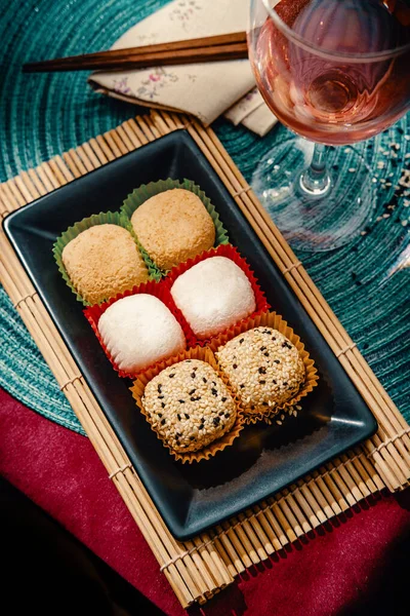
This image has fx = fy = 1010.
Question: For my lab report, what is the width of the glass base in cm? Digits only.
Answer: 7.6

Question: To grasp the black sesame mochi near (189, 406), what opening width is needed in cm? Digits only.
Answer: 4.4

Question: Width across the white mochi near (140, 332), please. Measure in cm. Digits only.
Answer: 4.3

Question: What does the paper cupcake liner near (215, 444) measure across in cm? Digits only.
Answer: 5.7

